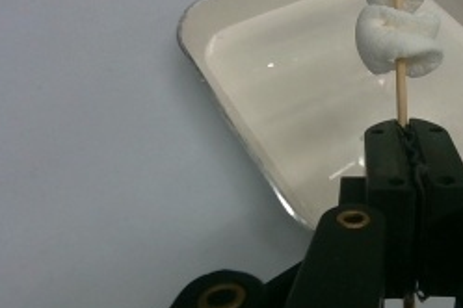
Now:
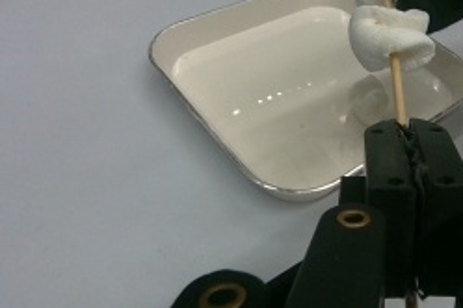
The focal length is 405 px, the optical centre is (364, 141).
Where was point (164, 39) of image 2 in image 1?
[196, 14]
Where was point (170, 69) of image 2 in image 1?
[201, 50]
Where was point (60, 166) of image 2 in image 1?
[68, 168]
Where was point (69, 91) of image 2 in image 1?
[86, 72]
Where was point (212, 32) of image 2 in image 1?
[253, 5]
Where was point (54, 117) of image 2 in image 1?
[67, 104]
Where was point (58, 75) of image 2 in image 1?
[75, 49]
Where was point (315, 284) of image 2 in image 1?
on the gripper
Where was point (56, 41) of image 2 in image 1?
[76, 6]
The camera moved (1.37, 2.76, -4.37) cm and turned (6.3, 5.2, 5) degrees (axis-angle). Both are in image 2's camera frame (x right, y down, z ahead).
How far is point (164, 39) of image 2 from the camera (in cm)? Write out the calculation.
Same point in image 1: (196, 14)
Lens distortion: small
Corrected for the turn = (196, 14) rotated by (-6.3, -5.2, -5) degrees = (147, 74)
Disparity in y = 74 - 39 = 35 px
Pixels from centre = 74 - 141 = -67 px
Depth = (focal length * move down - pixels from centre * move ahead) / disparity = (405 * 2.76 - (-67) * (-4.37)) / 35 = (1117.8 - 292.79) / 35 = 825.01 / 35 = 23.6 cm
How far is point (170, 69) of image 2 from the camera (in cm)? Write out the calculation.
Same point in image 1: (201, 50)
Lens distortion: small
Corrected for the turn = (201, 50) rotated by (-6.3, -5.2, -5) degrees = (154, 109)
Disparity in y = 109 - 69 = 40 px
Pixels from centre = 109 - 141 = -32 px
Depth = (focal length * move down - pixels from centre * move ahead) / disparity = (405 * 2.76 - (-32) * (-4.37)) / 40 = (1117.8 - 139.84) / 40 = 977.96 / 40 = 24.4 cm
